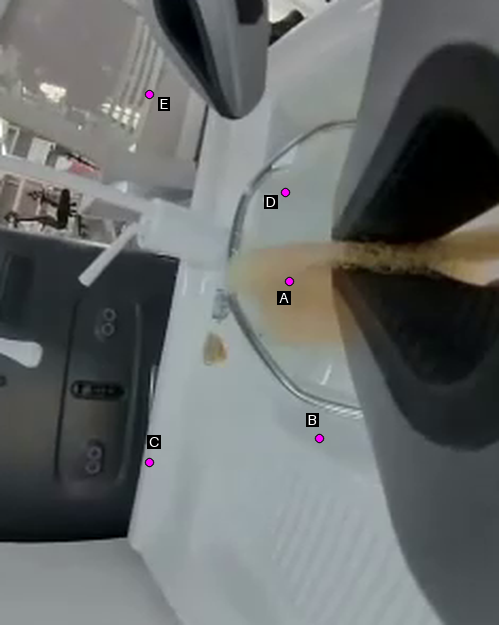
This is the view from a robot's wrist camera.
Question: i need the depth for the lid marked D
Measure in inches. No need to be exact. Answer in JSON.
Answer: {"estimate_in": 14}

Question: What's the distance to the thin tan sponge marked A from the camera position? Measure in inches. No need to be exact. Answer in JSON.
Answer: {"estimate_in": 4}

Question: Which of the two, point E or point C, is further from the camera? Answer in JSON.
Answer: {"estimate": "point E"}

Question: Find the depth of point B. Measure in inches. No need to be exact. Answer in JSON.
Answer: {"estimate_in": 13}

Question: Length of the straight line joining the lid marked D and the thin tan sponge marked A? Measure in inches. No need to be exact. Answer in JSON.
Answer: {"estimate_in": 11}

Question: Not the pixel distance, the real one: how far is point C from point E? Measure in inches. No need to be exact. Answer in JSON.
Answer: {"estimate_in": 29}

